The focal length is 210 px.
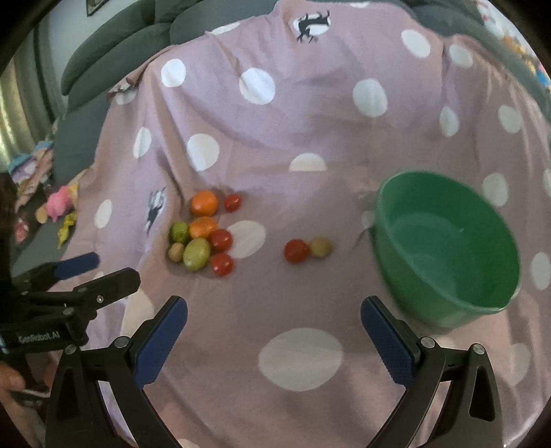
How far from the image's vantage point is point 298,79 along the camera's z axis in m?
0.284

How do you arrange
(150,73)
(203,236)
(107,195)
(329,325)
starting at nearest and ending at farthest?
(329,325) < (203,236) < (150,73) < (107,195)

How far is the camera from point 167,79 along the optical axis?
12.07 inches

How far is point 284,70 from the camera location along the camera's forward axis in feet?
0.914

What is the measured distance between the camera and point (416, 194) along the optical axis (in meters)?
0.244

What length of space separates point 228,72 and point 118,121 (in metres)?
0.312

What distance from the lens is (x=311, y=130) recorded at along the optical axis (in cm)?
33.7

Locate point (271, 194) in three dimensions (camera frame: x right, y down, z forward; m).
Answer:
(-0.005, -0.066, 0.340)

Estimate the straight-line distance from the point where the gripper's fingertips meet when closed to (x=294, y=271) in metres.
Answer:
0.111

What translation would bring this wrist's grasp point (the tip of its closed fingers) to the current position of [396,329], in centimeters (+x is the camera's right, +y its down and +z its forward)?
(5.0, 0.3, -5.7)

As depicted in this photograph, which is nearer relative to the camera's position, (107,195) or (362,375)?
(362,375)

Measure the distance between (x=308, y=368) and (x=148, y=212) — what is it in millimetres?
346

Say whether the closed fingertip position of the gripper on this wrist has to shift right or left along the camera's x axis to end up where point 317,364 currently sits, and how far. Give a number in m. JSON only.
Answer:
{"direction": "right", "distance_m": 0.033}

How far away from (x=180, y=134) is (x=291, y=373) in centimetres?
40.4

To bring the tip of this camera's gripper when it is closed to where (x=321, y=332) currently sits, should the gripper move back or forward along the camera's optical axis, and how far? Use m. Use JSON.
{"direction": "forward", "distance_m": 0.038}

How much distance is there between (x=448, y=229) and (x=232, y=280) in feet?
1.017

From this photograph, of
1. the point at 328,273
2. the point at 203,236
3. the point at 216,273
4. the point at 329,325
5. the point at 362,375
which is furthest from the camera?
the point at 203,236

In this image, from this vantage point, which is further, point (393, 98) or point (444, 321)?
point (393, 98)

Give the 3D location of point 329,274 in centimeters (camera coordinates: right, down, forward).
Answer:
(5.8, 4.1, 21.7)

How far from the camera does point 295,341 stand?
0.540ft

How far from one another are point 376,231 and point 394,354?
164 millimetres

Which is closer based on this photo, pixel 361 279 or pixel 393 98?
pixel 361 279

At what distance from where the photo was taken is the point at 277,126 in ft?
1.112

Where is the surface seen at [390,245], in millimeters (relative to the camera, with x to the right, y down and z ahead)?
(99, 9, 161)

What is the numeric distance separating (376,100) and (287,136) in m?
0.179

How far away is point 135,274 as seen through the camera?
12.6 cm

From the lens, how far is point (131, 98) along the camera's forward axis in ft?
1.168
